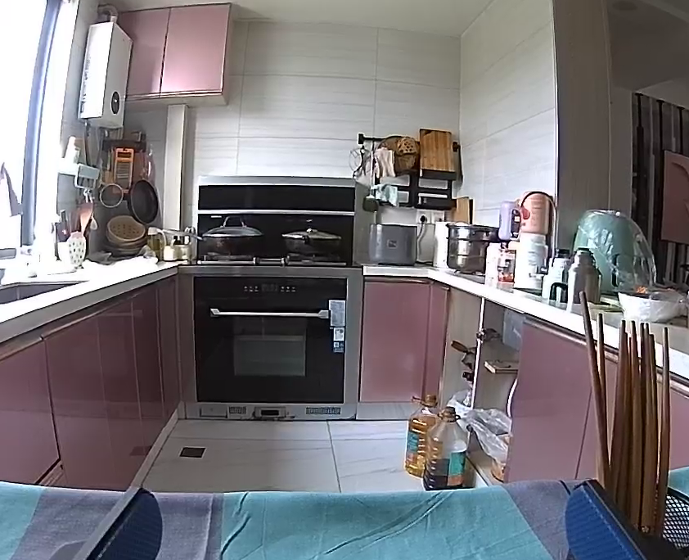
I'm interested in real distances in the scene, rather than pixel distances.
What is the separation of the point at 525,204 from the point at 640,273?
52.3 centimetres

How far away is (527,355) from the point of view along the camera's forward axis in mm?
1408

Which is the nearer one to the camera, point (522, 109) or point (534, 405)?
point (534, 405)

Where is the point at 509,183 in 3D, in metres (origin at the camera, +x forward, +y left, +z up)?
(2.330, -0.789, 0.480)

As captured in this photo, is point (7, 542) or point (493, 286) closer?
point (7, 542)

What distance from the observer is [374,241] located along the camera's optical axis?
8.768 feet

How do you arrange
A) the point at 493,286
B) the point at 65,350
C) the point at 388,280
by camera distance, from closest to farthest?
the point at 65,350, the point at 493,286, the point at 388,280

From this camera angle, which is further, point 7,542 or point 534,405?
point 534,405

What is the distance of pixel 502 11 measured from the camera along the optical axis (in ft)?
7.579

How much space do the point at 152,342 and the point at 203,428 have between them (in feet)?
1.934

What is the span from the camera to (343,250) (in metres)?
2.745

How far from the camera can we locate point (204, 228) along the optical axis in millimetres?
2770

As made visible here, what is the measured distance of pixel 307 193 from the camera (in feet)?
9.317

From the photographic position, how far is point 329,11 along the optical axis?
2.752 metres

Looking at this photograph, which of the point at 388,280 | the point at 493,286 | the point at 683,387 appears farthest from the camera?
the point at 388,280

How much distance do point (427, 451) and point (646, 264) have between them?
43.64 inches

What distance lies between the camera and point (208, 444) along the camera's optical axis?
218.0 cm

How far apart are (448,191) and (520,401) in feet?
6.039

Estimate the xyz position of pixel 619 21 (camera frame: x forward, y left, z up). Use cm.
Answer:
(243.8, -161.1, 162.5)

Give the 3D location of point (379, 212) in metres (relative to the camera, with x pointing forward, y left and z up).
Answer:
(3.003, -0.205, 0.406)

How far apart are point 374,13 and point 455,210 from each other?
4.336 ft

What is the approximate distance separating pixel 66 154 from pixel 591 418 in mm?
2381

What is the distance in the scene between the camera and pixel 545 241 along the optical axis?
185.8 centimetres
